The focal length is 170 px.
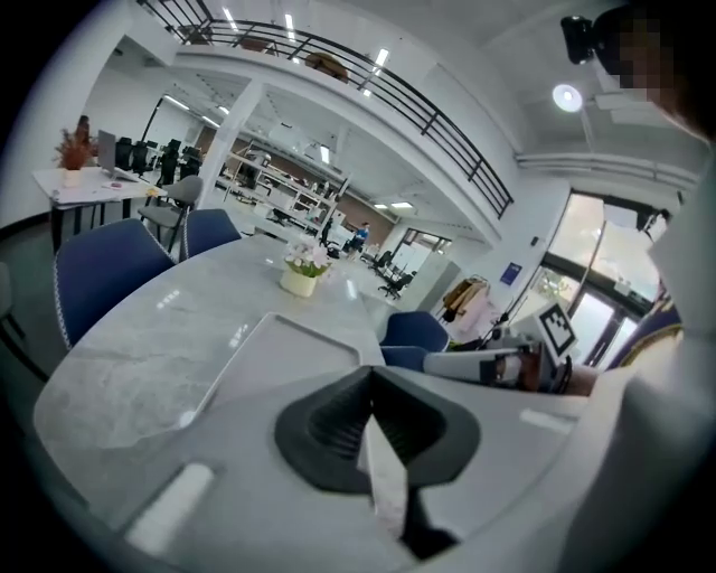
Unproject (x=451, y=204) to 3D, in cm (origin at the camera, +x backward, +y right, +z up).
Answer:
(-293.9, 170.4, 159.2)

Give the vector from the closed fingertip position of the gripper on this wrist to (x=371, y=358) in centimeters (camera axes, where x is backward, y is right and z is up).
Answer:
(-38.5, 1.4, -17.5)

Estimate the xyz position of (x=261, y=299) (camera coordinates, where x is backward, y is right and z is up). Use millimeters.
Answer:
(-443, -300, -42)

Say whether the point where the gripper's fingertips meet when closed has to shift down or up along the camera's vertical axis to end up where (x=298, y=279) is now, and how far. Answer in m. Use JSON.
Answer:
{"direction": "up", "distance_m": 0.072}

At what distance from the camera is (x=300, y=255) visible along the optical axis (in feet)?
1.647

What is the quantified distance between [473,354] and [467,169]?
3945mm

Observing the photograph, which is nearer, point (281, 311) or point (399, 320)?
point (281, 311)

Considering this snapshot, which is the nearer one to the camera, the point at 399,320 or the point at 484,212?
the point at 399,320

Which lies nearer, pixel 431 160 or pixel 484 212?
pixel 431 160

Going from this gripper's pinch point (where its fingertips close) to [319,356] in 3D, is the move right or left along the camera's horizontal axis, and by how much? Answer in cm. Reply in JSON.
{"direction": "left", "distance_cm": 11.4}

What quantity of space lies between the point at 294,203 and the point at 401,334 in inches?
95.39

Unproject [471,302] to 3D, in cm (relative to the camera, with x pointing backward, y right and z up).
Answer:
(-293.1, 204.9, -34.5)

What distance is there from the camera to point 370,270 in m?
5.647

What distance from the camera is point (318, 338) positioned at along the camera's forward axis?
16.50 inches

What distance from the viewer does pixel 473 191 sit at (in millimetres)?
2718

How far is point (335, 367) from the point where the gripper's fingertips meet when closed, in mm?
302

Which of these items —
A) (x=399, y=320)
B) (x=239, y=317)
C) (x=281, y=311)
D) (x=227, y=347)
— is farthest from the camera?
(x=399, y=320)

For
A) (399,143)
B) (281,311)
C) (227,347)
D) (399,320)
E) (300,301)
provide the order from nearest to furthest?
(227,347)
(281,311)
(300,301)
(399,320)
(399,143)

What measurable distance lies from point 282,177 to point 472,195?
337.6cm

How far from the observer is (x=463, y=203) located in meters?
2.837

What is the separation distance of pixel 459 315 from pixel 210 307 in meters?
3.626

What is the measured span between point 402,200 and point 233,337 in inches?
190.90

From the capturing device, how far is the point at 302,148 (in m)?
2.100

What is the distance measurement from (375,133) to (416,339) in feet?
9.249

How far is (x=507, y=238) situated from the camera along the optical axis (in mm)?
3074

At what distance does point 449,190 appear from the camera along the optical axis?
2678 mm

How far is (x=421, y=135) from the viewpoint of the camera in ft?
6.935
